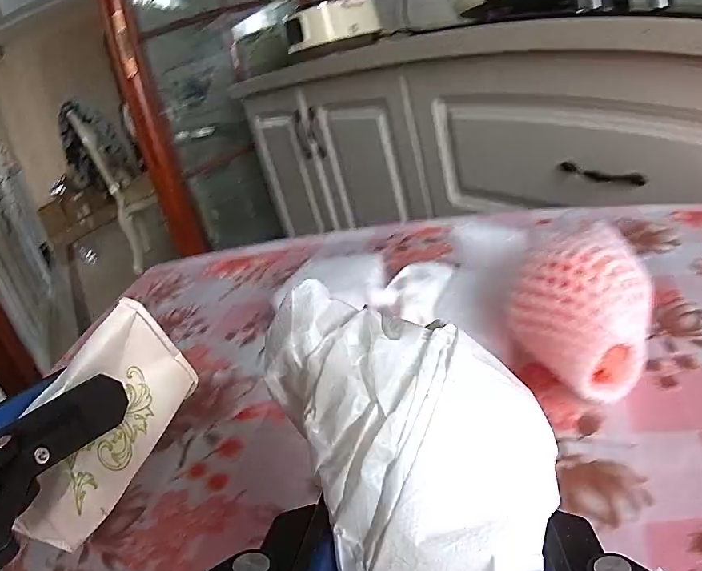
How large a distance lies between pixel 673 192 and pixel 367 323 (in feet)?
1.853

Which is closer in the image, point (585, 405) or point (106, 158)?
point (585, 405)

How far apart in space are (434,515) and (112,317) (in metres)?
0.140

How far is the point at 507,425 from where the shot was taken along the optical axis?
85mm

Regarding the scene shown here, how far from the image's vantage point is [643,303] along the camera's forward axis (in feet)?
0.745

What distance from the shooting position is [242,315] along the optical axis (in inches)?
18.01

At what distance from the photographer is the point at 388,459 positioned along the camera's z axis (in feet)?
0.261

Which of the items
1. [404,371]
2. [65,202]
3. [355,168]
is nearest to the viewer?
[404,371]

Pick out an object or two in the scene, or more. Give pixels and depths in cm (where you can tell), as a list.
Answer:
- bulky white plastic bag wad [427,457]: 7.9 cm
- pink foam fruit net [587,313]

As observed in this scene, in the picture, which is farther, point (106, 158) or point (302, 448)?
point (106, 158)

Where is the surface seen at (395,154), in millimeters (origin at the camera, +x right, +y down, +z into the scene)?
(80, -255, 939)

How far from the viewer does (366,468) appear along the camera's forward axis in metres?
0.079

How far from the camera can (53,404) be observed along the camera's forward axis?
14.0cm

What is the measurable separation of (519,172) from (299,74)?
1.936 ft

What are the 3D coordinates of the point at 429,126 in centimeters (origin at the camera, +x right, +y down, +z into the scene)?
(12.8, -27.7, 82.0)

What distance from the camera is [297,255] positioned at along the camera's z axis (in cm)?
54.4

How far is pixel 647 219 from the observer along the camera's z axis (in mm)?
416

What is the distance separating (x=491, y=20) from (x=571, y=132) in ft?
0.772
